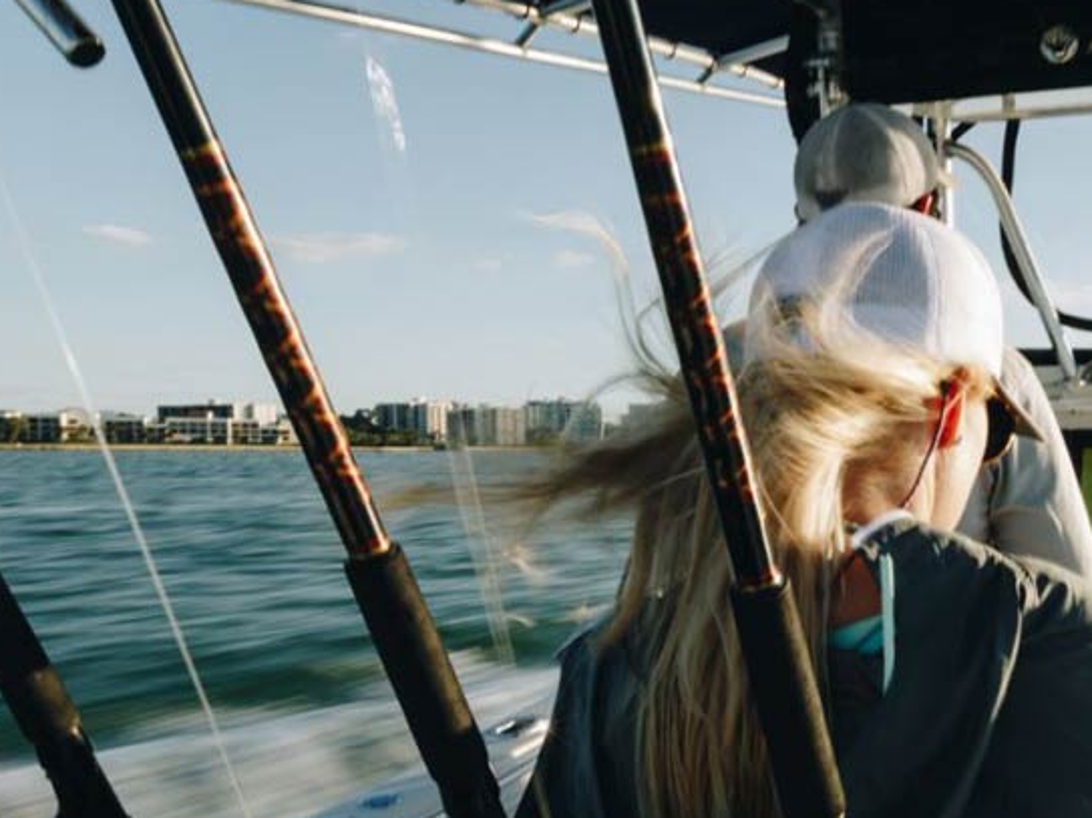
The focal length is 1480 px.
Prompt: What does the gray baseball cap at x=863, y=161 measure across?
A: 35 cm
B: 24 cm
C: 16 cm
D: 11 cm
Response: C

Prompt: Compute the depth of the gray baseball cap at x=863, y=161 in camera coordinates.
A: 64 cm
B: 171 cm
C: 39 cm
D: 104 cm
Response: B

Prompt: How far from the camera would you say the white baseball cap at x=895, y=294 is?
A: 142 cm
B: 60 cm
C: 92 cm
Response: C

